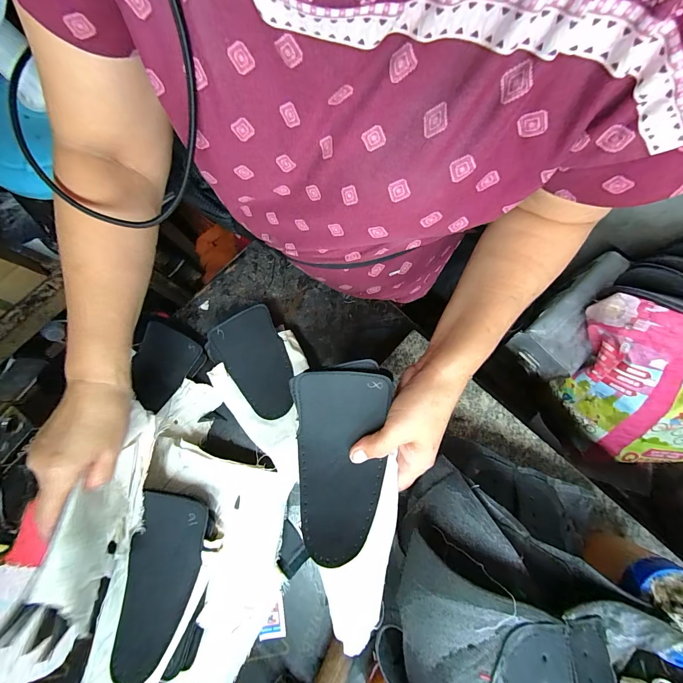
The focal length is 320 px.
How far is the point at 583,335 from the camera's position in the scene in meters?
0.53

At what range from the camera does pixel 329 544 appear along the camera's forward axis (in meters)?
0.26

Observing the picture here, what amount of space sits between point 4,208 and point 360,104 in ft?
3.07

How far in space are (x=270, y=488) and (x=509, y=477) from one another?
0.27 m

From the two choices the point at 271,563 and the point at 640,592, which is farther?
the point at 271,563

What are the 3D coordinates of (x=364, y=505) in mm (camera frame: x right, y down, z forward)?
(20, 139, 267)

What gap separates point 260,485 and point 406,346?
24.9 cm

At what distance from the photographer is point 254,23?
0.16 metres

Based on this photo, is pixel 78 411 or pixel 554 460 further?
pixel 554 460

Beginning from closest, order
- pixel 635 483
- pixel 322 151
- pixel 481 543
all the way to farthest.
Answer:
pixel 322 151 < pixel 481 543 < pixel 635 483

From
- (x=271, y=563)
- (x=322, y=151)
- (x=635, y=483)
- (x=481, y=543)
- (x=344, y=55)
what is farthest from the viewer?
(x=635, y=483)

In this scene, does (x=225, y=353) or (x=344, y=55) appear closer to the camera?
(x=344, y=55)

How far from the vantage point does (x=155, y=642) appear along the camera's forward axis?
315mm

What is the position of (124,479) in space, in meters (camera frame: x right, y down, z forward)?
(-0.243, 0.155, 0.353)

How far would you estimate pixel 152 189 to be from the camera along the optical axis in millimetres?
313

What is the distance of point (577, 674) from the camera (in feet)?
0.76

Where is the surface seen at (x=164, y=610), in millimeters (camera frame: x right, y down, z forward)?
(-183, 278, 326)

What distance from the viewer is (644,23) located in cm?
11.8

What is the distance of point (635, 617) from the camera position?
0.835ft

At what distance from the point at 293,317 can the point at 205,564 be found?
11.86 inches

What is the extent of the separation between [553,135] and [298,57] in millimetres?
136

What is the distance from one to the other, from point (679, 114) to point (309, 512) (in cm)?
34.1

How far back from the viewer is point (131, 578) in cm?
34.4
